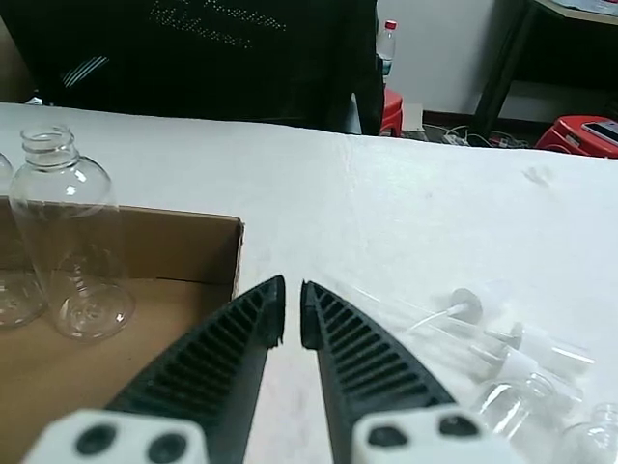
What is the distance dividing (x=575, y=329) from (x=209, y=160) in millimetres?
345

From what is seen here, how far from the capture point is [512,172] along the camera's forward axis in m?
0.462

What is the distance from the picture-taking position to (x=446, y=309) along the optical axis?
31.1 centimetres

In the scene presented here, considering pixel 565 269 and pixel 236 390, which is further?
pixel 565 269

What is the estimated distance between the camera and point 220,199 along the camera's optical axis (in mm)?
395

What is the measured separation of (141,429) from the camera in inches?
2.90

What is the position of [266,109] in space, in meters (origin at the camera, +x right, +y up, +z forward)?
(-0.050, 0.152, 0.575)

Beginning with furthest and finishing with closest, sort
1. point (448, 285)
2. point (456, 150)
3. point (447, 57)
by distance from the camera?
point (447, 57) → point (456, 150) → point (448, 285)

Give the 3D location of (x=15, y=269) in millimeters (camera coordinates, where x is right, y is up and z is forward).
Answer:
(-200, -30, 304)

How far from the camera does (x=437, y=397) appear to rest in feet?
0.282

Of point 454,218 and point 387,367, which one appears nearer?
point 387,367

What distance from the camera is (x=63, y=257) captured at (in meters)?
0.228

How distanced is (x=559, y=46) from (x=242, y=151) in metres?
1.601

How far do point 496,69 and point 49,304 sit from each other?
5.812 ft

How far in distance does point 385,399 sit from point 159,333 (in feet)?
0.736

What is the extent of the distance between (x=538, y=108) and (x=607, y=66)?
0.878 ft

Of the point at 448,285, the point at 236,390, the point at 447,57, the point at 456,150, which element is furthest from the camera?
the point at 447,57

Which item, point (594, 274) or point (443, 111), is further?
point (443, 111)

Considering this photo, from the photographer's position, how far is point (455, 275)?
0.339 m

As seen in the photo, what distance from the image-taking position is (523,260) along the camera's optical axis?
357mm

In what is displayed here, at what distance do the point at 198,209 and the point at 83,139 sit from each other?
0.174m

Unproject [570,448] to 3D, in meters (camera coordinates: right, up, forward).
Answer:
(0.145, -0.122, 0.240)

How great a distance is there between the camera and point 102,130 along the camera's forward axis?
47.7 cm
